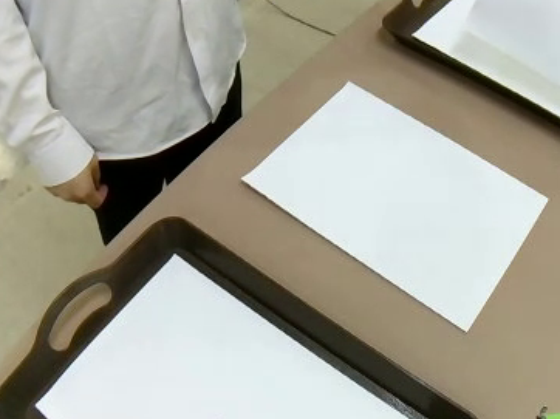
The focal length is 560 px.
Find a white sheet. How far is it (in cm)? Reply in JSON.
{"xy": [392, 190], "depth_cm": 63.1}
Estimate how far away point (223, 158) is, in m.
0.632
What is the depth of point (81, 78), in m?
0.621
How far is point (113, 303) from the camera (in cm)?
52.4
